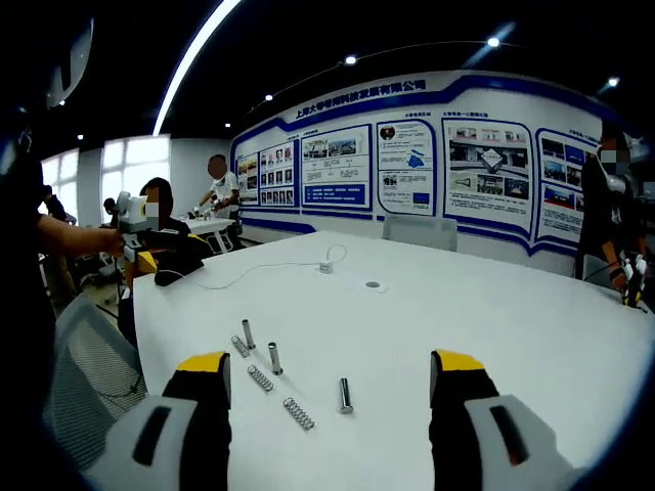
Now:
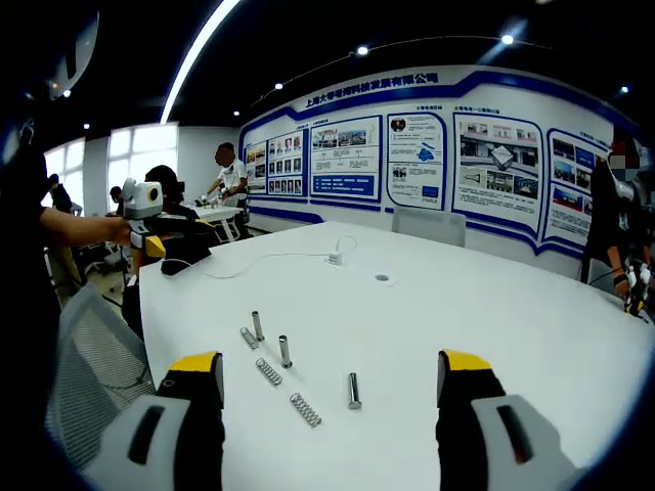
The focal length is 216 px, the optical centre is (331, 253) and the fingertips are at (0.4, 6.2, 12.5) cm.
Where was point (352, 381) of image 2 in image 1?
[344, 387]
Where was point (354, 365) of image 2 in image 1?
[344, 371]
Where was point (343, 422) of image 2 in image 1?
[336, 426]
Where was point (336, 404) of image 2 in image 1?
[328, 409]
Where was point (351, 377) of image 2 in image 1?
[342, 383]
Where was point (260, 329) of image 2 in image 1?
[251, 338]
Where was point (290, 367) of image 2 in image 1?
[280, 374]
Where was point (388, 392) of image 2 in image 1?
[380, 396]
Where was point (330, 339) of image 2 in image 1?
[320, 345]
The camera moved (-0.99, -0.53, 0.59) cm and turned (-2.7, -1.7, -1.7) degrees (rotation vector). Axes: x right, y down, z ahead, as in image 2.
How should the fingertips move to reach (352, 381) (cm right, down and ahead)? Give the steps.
In image 1: (344, 387)
Lens distortion: too large to triangulate
Estimated depth ≈ 26.1 cm
Right of the camera ≈ 3.0 cm
Down from the camera ≈ 17.9 cm
From the fingertips = (right, down, depth) − fingertips = (3.0, 17.9, 26.1) − (0.4, 6.2, 12.5) = (2.6, 11.7, 13.6) cm
Is that point where the fingertips would close? no
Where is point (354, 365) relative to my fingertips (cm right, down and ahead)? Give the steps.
In image 1: (344, 371)
Lens distortion: too large to triangulate
Estimated depth ≈ 30.1 cm
Right of the camera ≈ 3.6 cm
Down from the camera ≈ 17.4 cm
From the fingertips = (right, down, depth) − fingertips = (3.6, 17.4, 30.1) − (0.4, 6.2, 12.5) = (3.2, 11.2, 17.6) cm
Is that point where the fingertips would close? no
